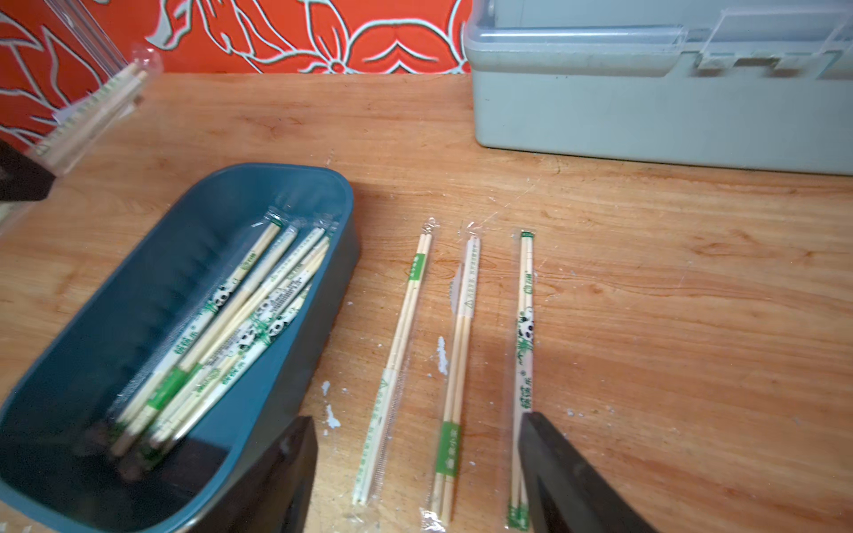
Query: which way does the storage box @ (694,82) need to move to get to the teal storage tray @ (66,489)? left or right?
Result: left
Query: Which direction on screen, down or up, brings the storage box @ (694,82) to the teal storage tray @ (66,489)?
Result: down
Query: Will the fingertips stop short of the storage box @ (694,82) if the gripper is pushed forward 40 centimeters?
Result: No
